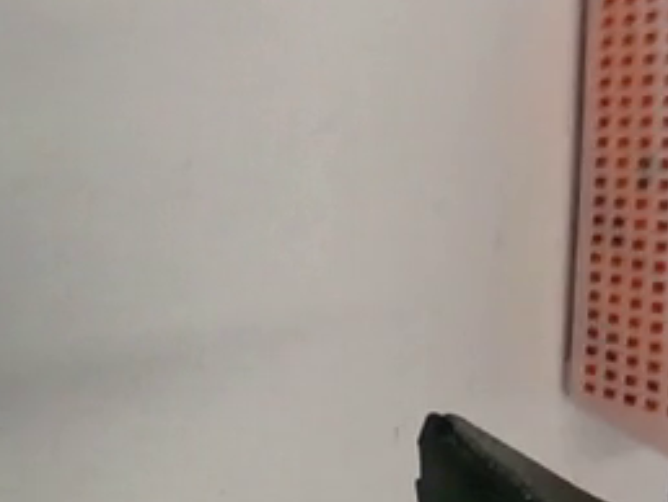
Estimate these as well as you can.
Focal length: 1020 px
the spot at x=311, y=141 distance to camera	45 centimeters.
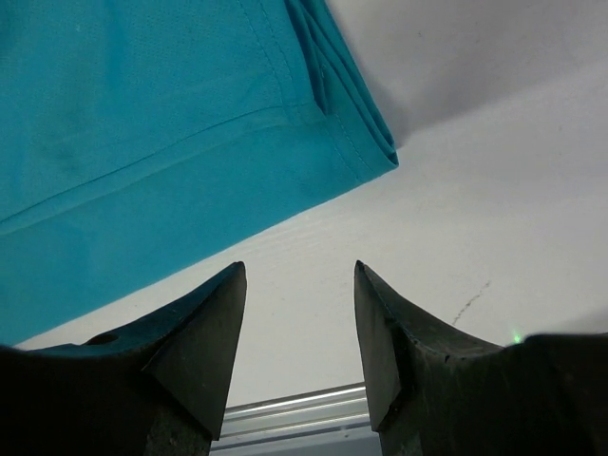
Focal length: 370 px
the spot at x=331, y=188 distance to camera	20 centimeters.
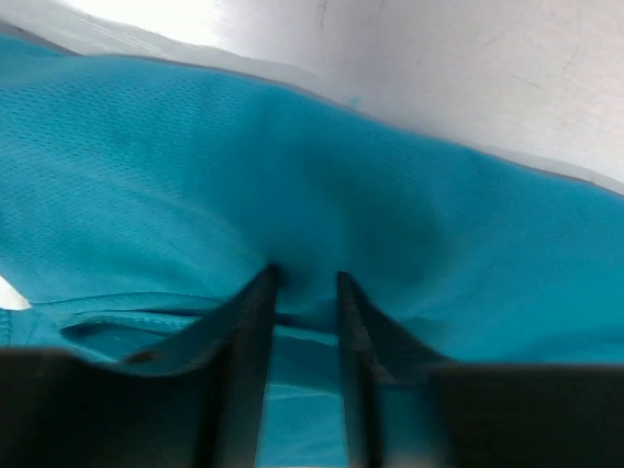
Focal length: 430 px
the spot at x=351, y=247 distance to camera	15 centimeters.
